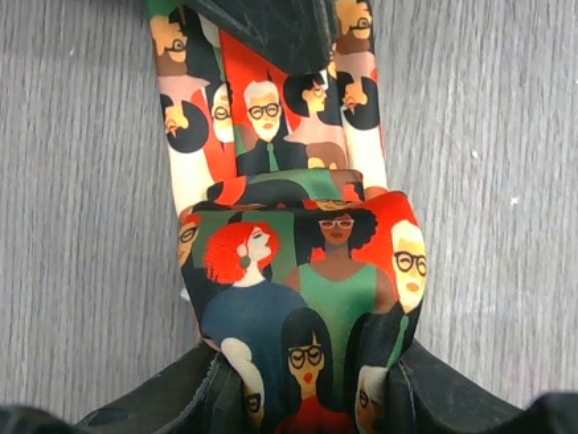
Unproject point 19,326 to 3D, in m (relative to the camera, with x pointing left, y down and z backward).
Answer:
(0.081, 0.033, -0.160)

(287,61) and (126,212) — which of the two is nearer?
(287,61)

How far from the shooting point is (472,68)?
6.27 inches

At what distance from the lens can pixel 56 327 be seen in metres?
0.16

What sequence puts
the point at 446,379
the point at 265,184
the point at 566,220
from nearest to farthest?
the point at 446,379 → the point at 265,184 → the point at 566,220

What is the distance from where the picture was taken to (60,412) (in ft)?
0.52

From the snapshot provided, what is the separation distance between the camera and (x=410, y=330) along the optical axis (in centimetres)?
10.1

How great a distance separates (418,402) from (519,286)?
0.09 metres

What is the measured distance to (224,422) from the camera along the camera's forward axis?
0.09m

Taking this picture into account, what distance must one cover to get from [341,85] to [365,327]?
0.07m

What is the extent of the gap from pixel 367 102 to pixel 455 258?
54 mm

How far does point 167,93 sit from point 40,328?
81 mm

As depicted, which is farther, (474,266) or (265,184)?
(474,266)

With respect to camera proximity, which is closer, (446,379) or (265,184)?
(446,379)

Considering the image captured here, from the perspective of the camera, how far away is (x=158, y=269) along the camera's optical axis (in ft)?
0.52

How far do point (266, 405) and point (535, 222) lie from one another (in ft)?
0.34

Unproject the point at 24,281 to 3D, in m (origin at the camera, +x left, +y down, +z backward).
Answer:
(0.080, 0.020, -0.161)

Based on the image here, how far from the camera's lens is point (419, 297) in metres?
0.10

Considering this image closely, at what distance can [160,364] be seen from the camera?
15.6cm

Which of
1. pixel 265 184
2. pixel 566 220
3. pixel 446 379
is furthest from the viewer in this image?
pixel 566 220

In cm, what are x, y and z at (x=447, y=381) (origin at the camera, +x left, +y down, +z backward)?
(-2.7, 2.8, -8.6)

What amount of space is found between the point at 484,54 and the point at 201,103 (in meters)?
0.09

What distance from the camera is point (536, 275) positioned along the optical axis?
0.501 feet
